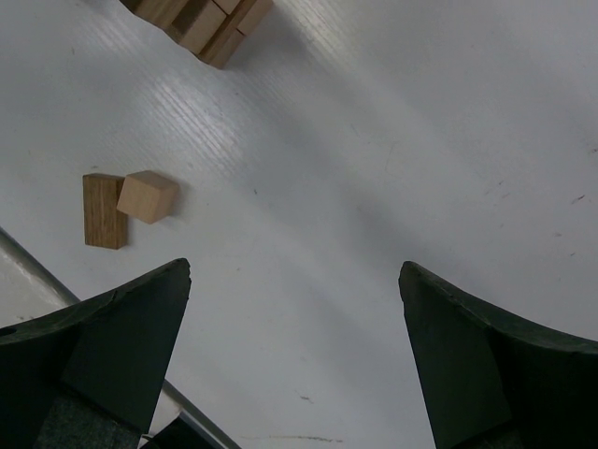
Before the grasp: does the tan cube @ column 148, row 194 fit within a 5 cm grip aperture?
yes
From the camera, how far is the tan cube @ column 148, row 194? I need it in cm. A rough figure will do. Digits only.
27
